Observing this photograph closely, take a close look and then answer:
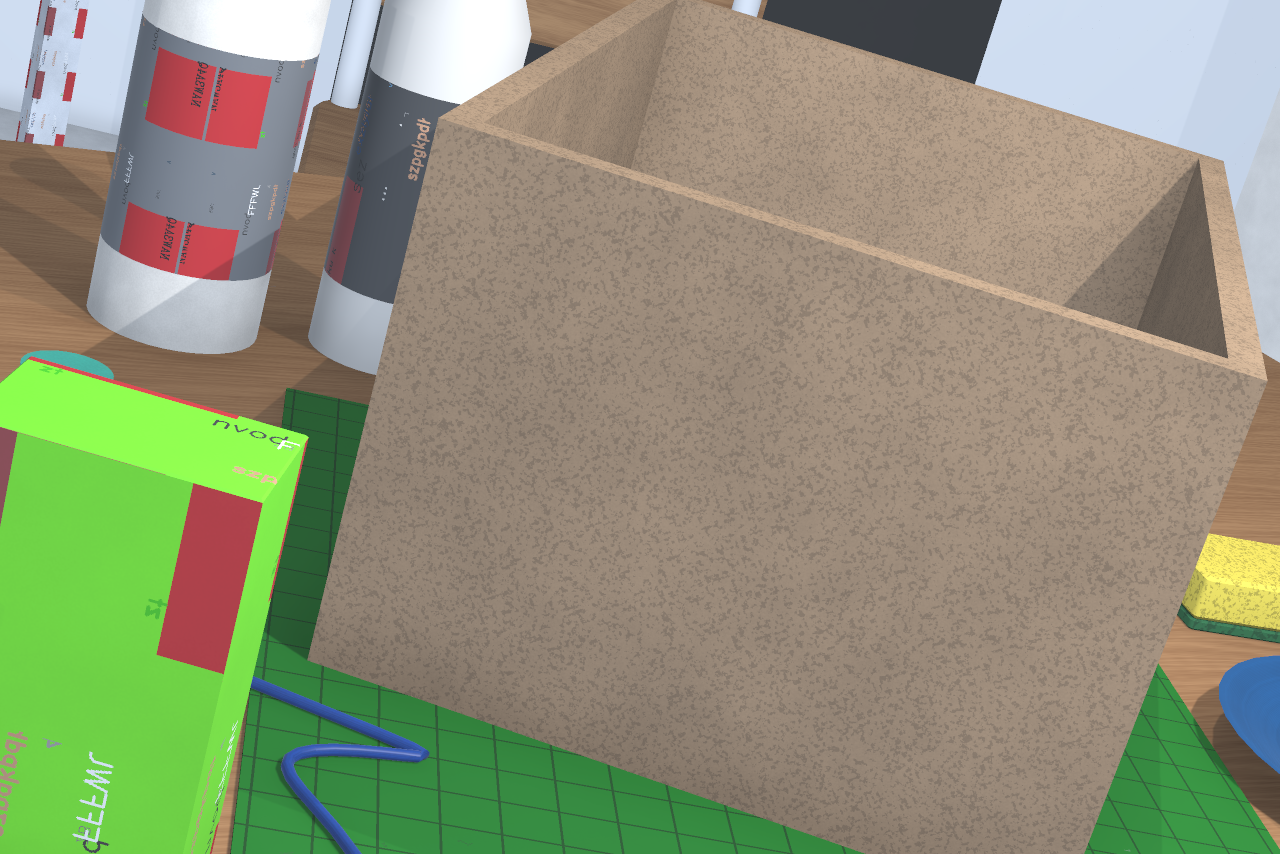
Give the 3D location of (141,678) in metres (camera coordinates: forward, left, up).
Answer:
(0.650, 0.142, -0.071)

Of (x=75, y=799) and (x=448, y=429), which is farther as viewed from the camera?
(x=448, y=429)

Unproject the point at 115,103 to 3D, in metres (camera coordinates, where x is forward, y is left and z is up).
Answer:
(3.656, 0.839, 0.517)

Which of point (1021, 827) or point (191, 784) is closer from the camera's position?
point (191, 784)

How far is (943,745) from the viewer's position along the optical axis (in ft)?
2.746

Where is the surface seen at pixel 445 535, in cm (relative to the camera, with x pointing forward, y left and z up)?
(85.2, 7.3, -4.0)

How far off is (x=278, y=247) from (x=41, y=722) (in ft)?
2.326

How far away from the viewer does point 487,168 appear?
80.7 centimetres

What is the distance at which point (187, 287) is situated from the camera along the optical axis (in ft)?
3.720

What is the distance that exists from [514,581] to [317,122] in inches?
59.19

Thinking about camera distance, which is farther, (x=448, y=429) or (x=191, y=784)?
(x=448, y=429)

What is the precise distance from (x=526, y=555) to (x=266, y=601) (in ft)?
0.569

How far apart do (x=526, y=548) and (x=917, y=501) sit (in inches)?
5.76

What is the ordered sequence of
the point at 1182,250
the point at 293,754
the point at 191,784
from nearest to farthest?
the point at 191,784 < the point at 293,754 < the point at 1182,250

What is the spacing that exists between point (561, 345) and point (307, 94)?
36.9 centimetres

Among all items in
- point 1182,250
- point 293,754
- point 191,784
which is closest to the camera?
point 191,784

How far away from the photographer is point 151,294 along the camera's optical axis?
1135 millimetres

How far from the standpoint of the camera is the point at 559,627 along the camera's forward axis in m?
0.854

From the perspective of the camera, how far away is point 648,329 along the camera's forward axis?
812mm

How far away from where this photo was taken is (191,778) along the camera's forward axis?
0.659 meters

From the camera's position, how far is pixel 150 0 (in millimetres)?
1105

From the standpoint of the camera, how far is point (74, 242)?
1254 millimetres

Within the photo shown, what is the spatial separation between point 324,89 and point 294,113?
2.596m
